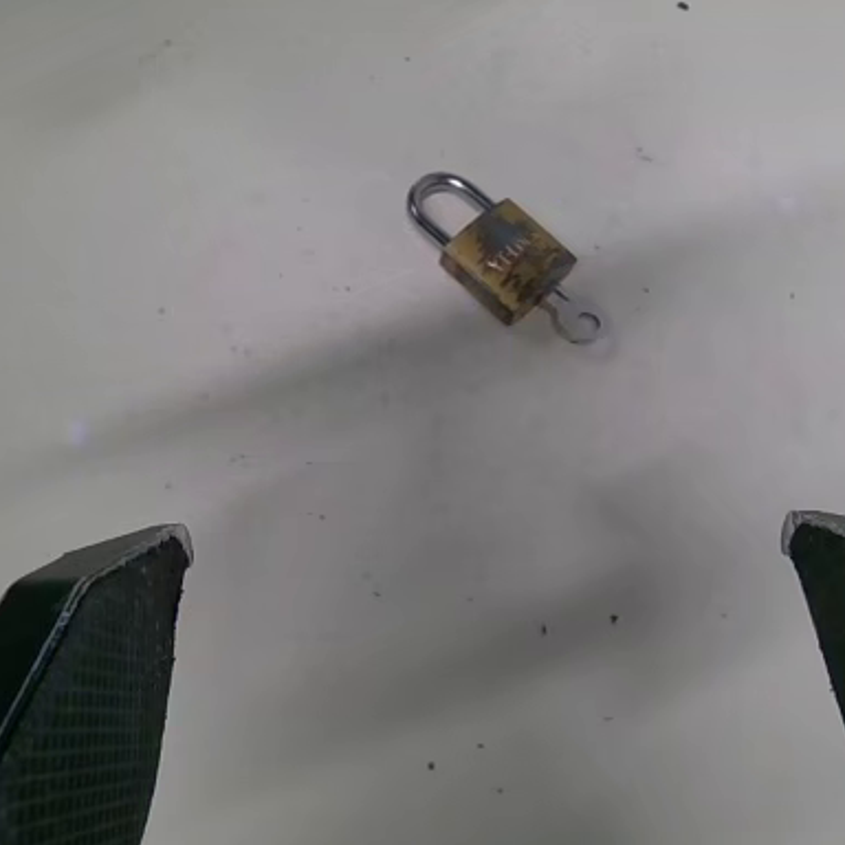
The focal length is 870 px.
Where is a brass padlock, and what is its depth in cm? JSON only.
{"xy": [511, 262], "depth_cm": 19.7}
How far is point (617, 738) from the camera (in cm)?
16.1
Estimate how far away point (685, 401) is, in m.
0.197
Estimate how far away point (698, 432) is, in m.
0.194
